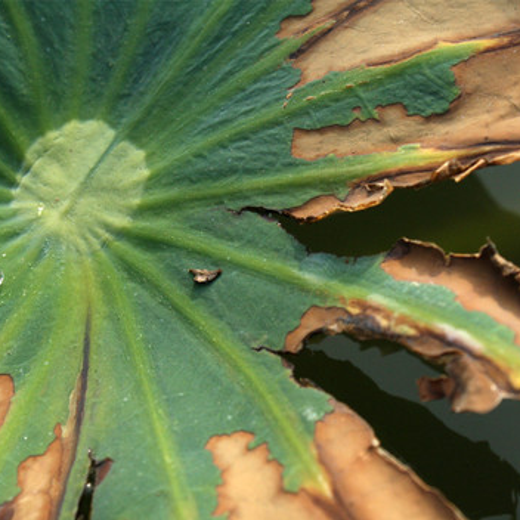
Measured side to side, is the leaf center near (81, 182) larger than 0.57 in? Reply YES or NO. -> YES
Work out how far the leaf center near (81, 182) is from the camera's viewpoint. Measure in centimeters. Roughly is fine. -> Approx. 31 cm
